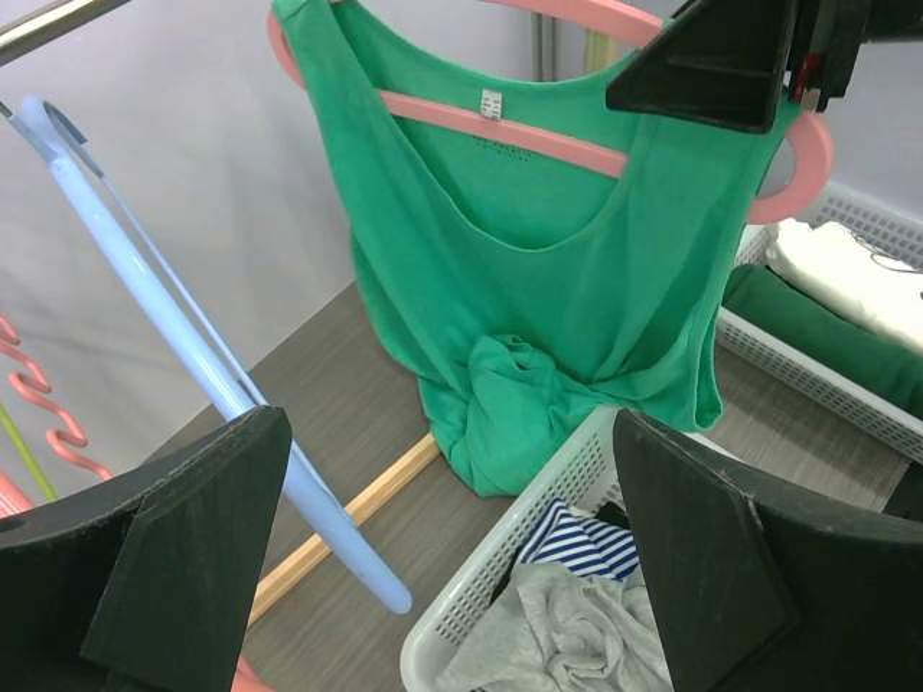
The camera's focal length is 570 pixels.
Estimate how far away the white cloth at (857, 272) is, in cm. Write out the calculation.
True size ≈ 8.5 cm
Opposite edges: (833, 312), (872, 248)
Size in the image = √((872 − 833)² + (312 − 248)²) = 75 px
Distance from the camera = focal length × true size / size in the image = 570 × 8.5 / 75 = 64.6 cm
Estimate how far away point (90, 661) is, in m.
0.070
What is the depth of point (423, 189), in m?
0.503
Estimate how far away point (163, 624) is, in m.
0.086
